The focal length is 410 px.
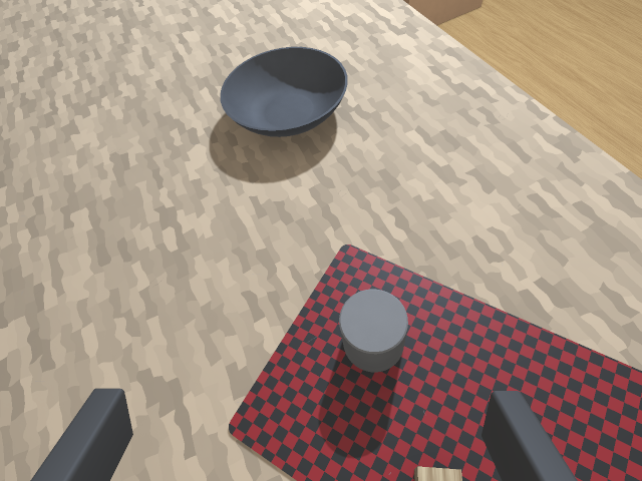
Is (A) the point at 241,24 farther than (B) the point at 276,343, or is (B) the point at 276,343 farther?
(A) the point at 241,24

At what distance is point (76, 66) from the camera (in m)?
0.662

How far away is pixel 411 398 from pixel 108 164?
460 mm

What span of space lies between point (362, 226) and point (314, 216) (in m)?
0.054

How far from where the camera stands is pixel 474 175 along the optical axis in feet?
1.490

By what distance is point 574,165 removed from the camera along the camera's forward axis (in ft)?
1.465

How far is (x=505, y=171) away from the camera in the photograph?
45.3cm

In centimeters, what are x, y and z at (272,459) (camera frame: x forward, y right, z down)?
(32.3, -3.8, 17.3)

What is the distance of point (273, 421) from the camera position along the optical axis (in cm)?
33.8

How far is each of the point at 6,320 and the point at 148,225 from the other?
168 millimetres

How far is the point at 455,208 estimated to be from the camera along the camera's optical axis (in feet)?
1.422

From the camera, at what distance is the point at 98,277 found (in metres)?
0.437

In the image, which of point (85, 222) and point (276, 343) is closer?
point (276, 343)

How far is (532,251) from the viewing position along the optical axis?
15.65 inches

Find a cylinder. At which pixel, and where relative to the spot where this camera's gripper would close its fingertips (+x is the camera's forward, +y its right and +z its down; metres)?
[373,330], offset (0.201, 0.044, 0.021)

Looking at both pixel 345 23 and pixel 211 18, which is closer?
pixel 345 23

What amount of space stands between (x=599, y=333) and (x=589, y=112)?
1345 millimetres

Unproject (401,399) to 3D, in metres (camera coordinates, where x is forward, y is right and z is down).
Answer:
(0.336, 0.066, 0.131)

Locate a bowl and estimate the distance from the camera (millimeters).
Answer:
[284,90], 564 millimeters
